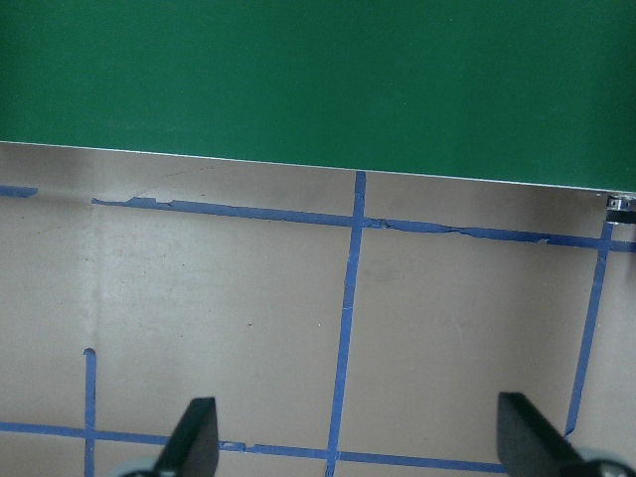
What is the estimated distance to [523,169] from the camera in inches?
14.13

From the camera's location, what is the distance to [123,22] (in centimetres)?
34.6

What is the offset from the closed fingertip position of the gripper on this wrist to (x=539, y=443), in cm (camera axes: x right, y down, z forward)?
(4.3, -0.6, -4.4)

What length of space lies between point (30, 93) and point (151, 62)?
0.319 feet

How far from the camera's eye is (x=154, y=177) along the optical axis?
431mm

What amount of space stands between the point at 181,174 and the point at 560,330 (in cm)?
39.6

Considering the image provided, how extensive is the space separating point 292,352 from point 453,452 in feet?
0.642

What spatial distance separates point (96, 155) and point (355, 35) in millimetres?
258

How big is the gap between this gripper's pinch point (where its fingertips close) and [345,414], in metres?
0.328

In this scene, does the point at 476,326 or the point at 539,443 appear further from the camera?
the point at 476,326

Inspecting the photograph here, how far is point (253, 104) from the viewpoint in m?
0.353

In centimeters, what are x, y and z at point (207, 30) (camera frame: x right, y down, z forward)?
(-8.5, -15.6, 34.7)

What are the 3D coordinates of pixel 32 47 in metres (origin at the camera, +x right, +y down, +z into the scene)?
(-0.218, -0.145, 0.348)

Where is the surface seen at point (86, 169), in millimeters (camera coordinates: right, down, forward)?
(-217, -64, 430)

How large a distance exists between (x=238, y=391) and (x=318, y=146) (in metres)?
0.260

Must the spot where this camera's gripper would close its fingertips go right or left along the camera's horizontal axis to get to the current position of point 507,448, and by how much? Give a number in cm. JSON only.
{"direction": "right", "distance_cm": 4.4}

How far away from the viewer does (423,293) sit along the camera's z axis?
17.64 inches

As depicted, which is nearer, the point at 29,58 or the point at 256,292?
the point at 29,58

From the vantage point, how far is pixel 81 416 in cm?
46.5

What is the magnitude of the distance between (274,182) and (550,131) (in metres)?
0.234

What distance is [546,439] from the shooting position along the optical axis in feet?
0.377

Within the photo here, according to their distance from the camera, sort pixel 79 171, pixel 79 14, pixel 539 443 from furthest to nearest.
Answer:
pixel 79 171 → pixel 79 14 → pixel 539 443

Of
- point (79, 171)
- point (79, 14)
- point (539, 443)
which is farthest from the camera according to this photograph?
point (79, 171)

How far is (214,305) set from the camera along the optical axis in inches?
17.67

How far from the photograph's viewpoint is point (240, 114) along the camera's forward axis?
0.354 meters

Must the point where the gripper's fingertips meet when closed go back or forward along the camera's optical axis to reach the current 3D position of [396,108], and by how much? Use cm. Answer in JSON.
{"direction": "forward", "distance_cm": 19.3}
